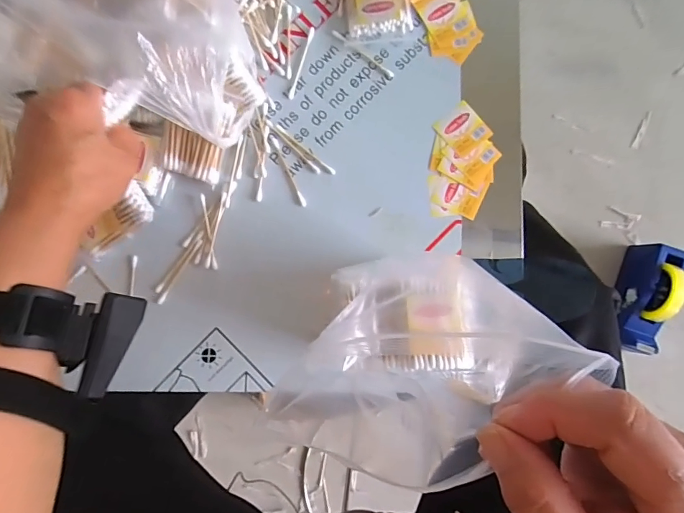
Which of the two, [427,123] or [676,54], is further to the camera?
[676,54]

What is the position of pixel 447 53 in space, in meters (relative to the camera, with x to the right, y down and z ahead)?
(0.101, -0.195, 0.394)

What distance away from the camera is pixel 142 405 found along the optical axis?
1.466 ft

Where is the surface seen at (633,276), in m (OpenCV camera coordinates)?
(0.555, 0.038, 0.761)

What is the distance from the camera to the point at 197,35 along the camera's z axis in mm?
328

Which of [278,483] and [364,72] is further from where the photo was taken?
[278,483]

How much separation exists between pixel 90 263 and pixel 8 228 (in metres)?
0.14

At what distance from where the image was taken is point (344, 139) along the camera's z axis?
1.315 feet

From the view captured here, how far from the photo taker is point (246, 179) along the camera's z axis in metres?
0.40

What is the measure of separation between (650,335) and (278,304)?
0.70 m

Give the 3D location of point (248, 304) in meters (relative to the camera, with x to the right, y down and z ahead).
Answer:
(-0.087, 0.045, 0.398)

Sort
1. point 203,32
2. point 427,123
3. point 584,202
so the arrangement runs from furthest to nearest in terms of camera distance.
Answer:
point 584,202 > point 427,123 > point 203,32

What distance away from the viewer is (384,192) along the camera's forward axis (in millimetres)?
395

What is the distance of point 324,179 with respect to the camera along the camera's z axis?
399 mm

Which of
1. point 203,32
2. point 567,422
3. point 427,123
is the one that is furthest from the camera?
point 427,123

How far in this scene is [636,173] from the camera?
0.82 meters

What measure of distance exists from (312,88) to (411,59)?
9.8 cm

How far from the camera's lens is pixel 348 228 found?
0.39 meters

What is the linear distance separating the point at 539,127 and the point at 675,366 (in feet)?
1.90

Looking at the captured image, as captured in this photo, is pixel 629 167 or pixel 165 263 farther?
pixel 629 167

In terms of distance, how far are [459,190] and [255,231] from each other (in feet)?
0.65

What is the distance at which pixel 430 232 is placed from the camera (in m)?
0.39

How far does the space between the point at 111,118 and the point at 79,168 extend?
65 mm
